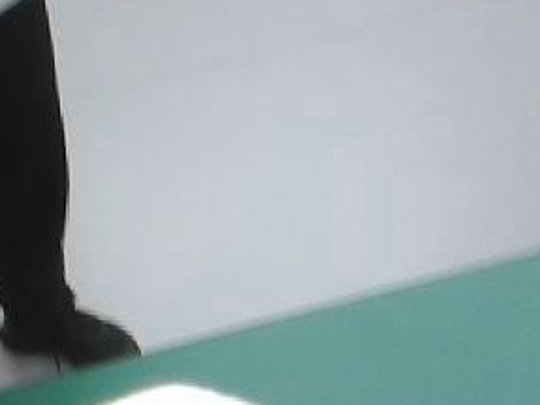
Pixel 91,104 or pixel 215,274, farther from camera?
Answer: Pixel 91,104 is deeper.
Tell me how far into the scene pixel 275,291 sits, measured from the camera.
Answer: The depth is 1.54 metres.
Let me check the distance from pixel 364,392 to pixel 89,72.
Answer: Straight line: 1.45 metres.
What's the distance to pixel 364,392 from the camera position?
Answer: 0.72 metres.
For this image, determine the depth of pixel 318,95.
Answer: About 1.93 metres.
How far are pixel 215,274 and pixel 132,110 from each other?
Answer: Somewhere around 0.50 metres.
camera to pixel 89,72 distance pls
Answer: 2.02 metres.
